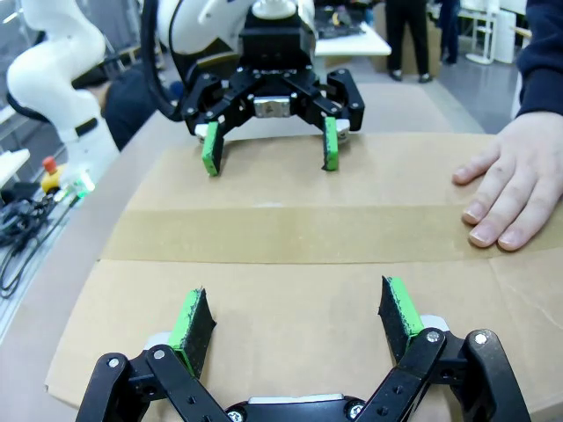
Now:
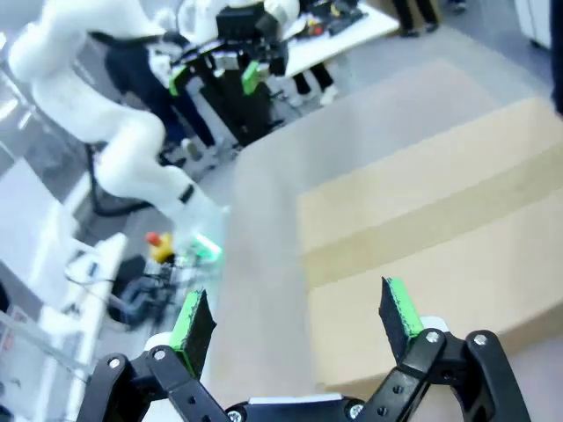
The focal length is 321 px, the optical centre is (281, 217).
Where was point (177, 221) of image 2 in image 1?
[69, 152]
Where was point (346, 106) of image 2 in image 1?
hidden
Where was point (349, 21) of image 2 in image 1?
[344, 32]
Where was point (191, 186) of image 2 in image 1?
[95, 120]
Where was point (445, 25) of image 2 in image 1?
[438, 83]
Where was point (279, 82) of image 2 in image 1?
hidden
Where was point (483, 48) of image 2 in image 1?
[465, 117]
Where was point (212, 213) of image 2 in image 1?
[108, 156]
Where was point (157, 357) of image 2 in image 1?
on the gripper
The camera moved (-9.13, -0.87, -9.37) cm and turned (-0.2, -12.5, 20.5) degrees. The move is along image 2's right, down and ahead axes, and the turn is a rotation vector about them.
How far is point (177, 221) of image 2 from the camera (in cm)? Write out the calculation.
Same point in image 1: (69, 152)
Lens distortion: too large to triangulate
Depth by eye ≈ 77.0 cm
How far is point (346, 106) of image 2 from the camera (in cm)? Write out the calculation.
Same point in image 1: hidden, so can't triangulate
Depth by eye ≈ 72.2 cm
